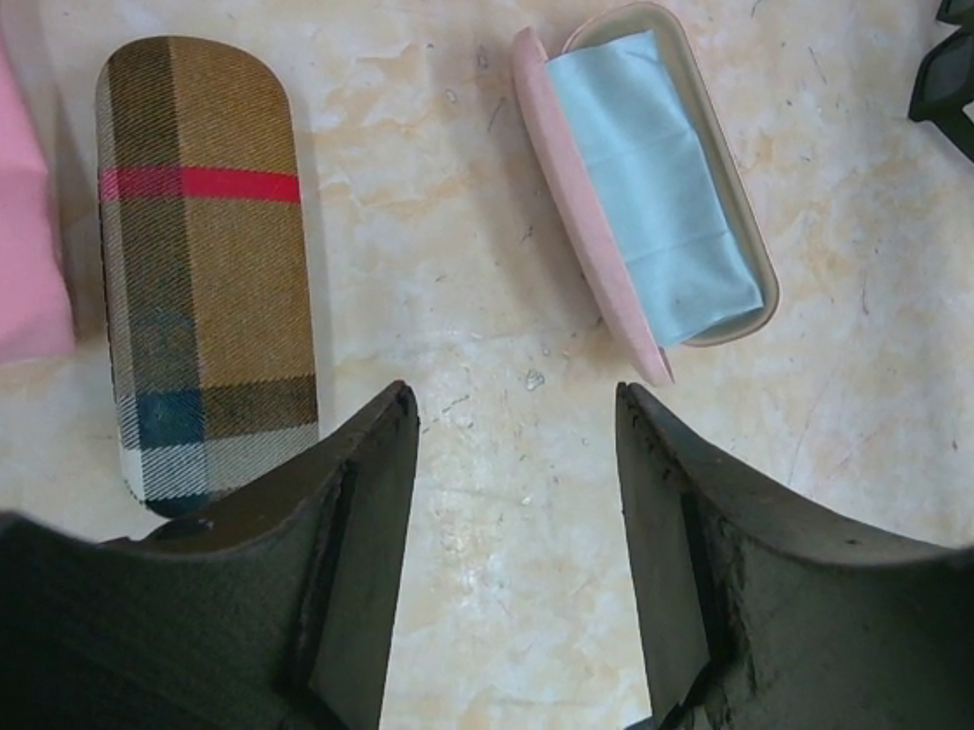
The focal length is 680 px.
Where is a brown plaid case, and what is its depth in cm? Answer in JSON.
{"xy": [209, 270], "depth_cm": 21.0}
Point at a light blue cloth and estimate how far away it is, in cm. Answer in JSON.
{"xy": [663, 193], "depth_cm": 31.3}
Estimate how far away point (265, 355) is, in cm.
21.9
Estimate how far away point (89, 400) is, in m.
0.226
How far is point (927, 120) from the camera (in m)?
0.457
